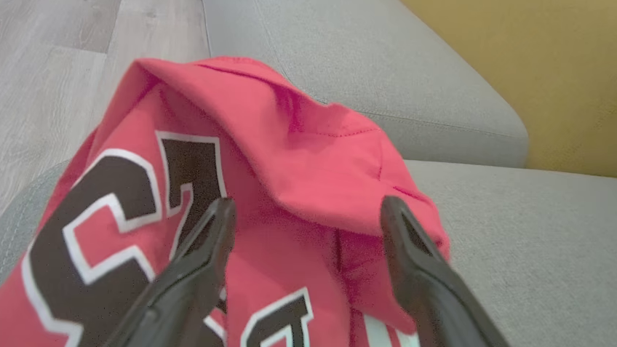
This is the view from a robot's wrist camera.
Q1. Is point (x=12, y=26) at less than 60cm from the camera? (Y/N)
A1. N

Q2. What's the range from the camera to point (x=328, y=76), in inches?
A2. 21.6in

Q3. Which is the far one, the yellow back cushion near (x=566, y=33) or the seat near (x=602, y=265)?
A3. the yellow back cushion

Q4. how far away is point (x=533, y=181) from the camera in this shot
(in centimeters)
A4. 50.6cm

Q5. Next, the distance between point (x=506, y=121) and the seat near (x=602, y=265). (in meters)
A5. 0.383m

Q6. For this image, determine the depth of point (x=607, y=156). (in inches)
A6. 28.5in

